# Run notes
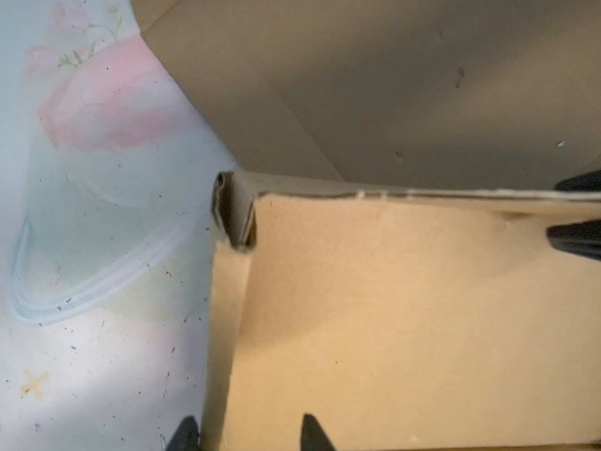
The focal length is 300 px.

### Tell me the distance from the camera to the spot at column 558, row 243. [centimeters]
11.8

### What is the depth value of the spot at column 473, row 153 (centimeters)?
24.5

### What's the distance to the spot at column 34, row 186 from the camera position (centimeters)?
19.8

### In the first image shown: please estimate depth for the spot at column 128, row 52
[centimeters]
21.7

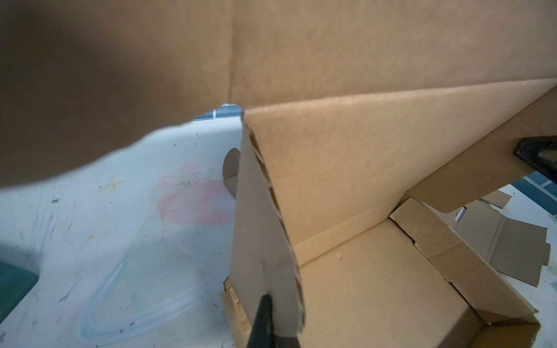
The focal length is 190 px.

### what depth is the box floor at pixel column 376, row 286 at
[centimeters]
25.3

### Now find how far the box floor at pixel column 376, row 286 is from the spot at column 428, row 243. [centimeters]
10.4

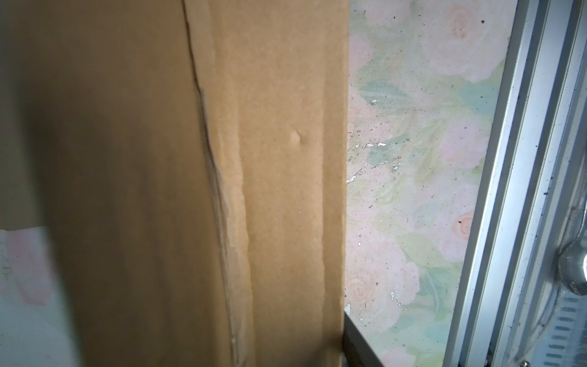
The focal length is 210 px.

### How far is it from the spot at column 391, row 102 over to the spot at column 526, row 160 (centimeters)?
14.9

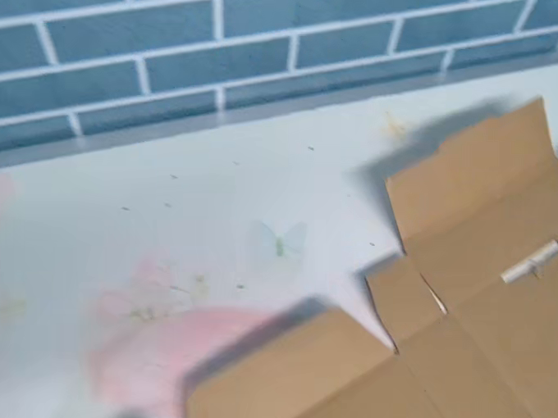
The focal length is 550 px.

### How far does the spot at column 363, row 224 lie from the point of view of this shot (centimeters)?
42.7

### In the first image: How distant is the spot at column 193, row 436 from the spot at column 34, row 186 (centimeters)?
22.3

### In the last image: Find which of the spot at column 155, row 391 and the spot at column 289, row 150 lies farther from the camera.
spot at column 289, row 150

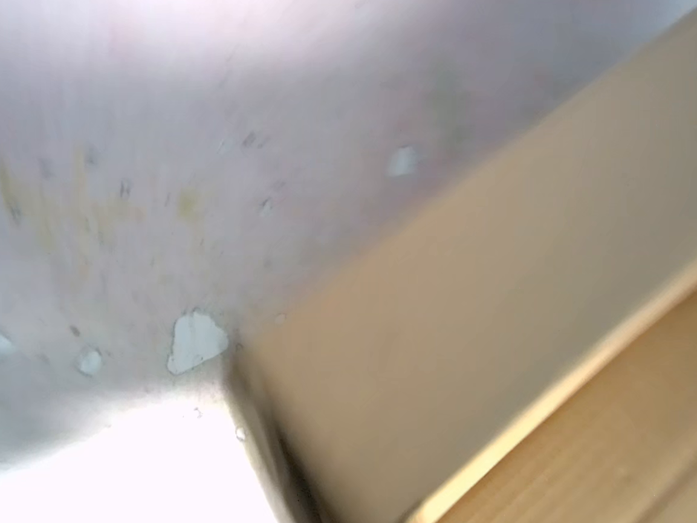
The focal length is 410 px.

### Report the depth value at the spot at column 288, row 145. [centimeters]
14.2

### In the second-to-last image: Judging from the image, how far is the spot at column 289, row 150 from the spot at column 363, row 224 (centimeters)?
8.7

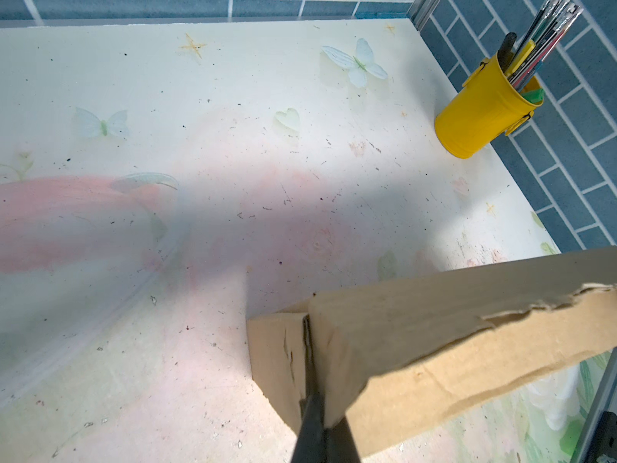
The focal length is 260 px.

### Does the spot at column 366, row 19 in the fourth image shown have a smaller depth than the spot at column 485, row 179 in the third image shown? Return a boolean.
false

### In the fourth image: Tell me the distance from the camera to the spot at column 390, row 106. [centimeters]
49.7

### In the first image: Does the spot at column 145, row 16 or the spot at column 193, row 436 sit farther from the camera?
spot at column 145, row 16

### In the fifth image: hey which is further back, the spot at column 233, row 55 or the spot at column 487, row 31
spot at column 487, row 31

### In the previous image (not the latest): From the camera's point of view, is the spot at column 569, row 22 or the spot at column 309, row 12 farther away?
spot at column 569, row 22

